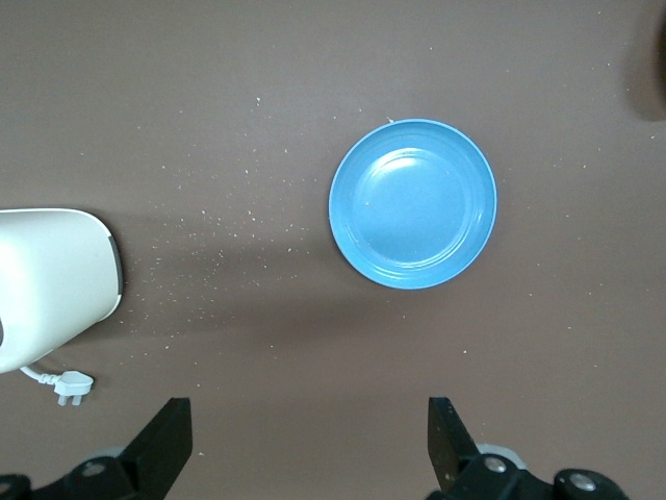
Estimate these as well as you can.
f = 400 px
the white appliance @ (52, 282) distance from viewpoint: 14 inches
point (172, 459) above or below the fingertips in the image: below
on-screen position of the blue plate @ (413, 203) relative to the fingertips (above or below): above
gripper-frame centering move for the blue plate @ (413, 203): right 4 inches, then up 4 inches
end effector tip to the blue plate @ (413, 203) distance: 14 inches
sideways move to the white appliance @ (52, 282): left 9 inches
